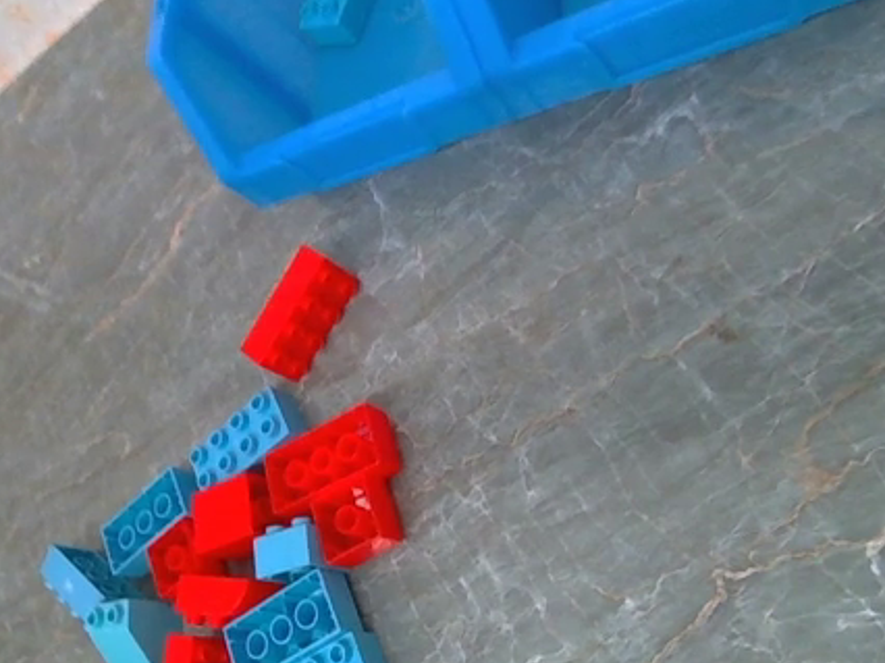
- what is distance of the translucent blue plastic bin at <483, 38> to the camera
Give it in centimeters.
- 32.3 cm
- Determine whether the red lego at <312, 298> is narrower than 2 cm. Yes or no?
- No
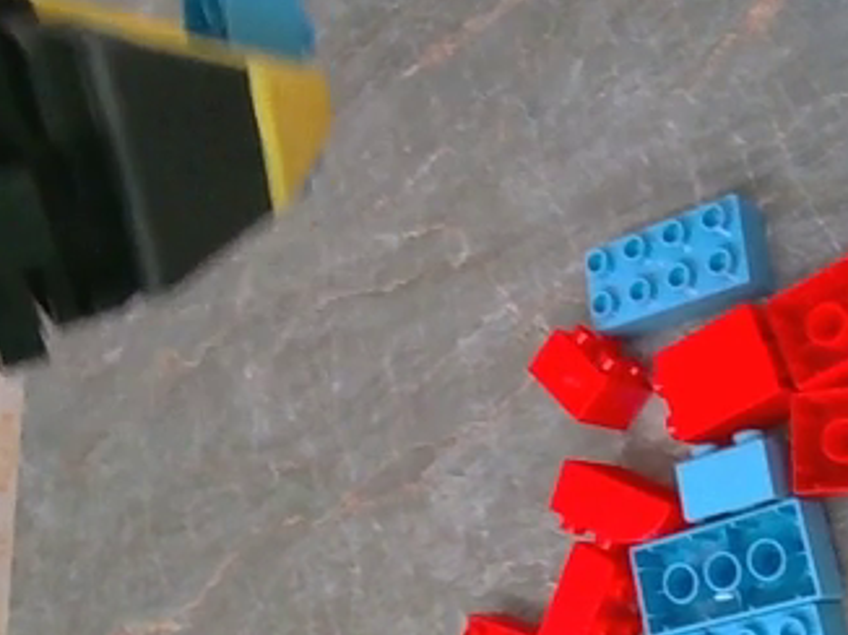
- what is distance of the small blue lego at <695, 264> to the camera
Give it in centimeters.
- 34.8 cm
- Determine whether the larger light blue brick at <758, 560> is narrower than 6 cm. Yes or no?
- Yes
